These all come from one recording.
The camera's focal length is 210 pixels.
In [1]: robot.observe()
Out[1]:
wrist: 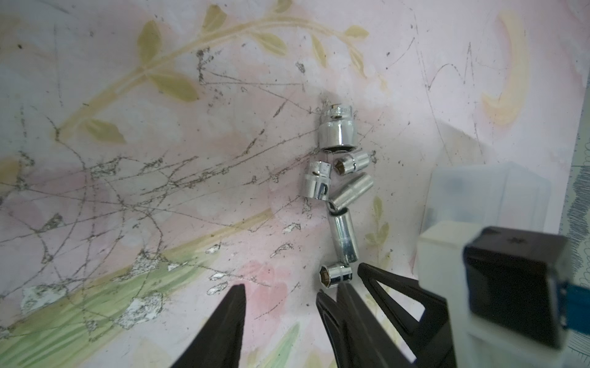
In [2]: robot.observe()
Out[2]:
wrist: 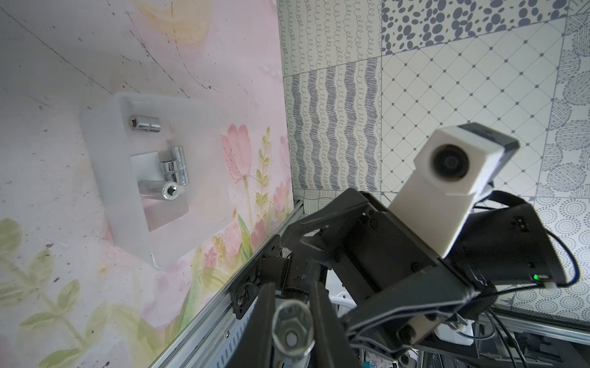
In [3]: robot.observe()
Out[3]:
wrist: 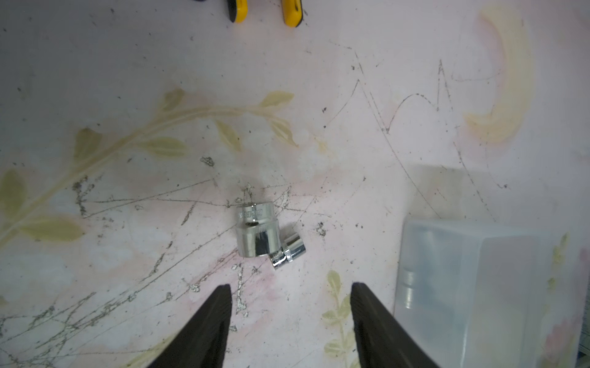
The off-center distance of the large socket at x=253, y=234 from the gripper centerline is 25 millimetres to the left.
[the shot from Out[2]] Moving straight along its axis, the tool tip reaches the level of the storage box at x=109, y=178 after 104 millimetres.
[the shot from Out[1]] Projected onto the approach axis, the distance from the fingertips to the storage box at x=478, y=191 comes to 116 millimetres.
